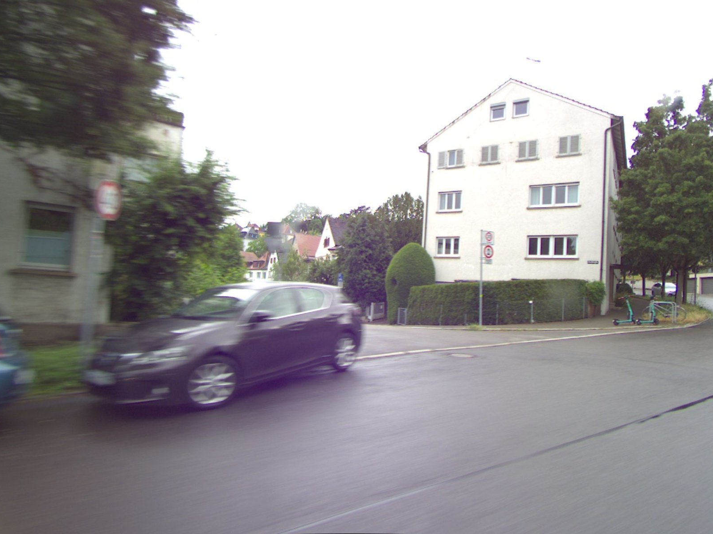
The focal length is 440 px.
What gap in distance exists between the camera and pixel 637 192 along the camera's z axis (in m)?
23.1

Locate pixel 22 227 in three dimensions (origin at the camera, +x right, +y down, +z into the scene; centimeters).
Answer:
(-713, -82, 936)

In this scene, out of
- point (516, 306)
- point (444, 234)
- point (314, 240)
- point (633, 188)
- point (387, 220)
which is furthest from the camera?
point (314, 240)

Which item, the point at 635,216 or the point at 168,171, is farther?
the point at 635,216

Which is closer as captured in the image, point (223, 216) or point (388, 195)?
point (223, 216)

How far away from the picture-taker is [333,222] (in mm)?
61800

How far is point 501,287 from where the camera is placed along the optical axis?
21.3 m

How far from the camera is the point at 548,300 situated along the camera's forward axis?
21.0m

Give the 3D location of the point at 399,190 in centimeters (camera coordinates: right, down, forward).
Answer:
(438, -747, 4443)

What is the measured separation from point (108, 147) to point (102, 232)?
3817 mm

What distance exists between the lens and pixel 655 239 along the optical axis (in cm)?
2365

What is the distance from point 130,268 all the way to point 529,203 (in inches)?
915

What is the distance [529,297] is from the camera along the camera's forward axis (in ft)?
68.0

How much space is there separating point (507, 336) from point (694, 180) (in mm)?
15813

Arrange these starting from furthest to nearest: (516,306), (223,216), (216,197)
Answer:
(516,306) > (223,216) > (216,197)

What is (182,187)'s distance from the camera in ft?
34.8

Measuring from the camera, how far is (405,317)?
87.8 ft

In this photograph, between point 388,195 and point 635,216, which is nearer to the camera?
point 635,216

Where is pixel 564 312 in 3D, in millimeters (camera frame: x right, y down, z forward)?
(10050, 2114, 21187)

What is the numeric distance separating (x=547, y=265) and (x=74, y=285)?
23.9m

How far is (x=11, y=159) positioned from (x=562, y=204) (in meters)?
25.4

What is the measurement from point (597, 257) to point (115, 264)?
2399 cm

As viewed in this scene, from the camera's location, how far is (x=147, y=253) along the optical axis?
1014cm
